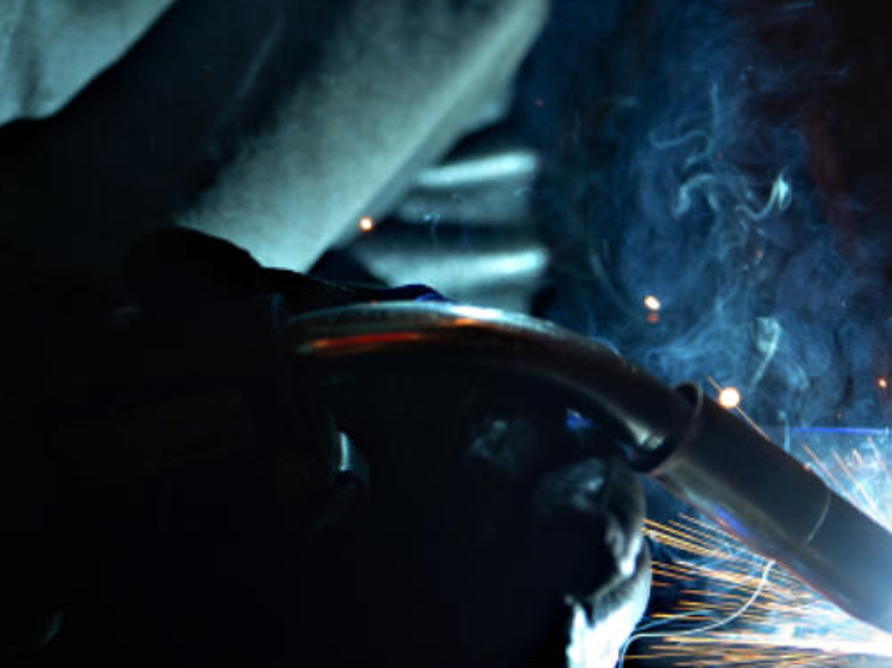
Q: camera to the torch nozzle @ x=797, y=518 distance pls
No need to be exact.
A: 0.51 metres, roughly.
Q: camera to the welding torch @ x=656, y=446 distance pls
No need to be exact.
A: 0.50 metres, roughly.
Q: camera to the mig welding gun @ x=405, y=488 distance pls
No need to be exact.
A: 0.50 metres, roughly.
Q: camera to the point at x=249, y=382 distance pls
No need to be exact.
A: 0.47 metres, roughly.
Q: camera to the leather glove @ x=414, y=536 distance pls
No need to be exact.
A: 0.49 metres, roughly.
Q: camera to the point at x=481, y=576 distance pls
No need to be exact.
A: 0.49 metres, roughly.
